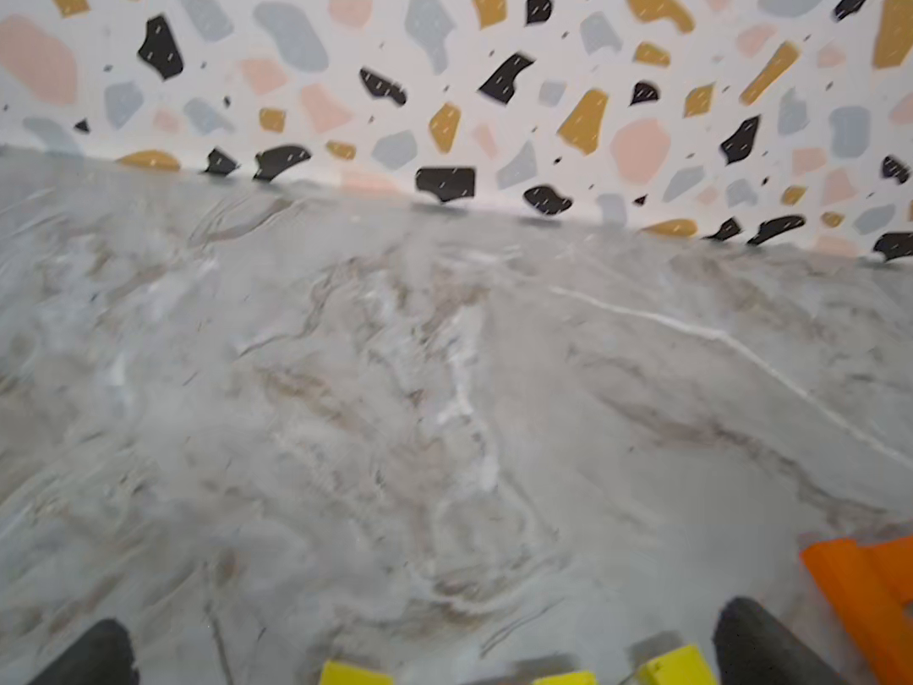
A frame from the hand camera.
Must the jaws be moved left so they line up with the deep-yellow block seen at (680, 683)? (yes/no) no
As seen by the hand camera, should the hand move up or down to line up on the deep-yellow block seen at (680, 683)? down
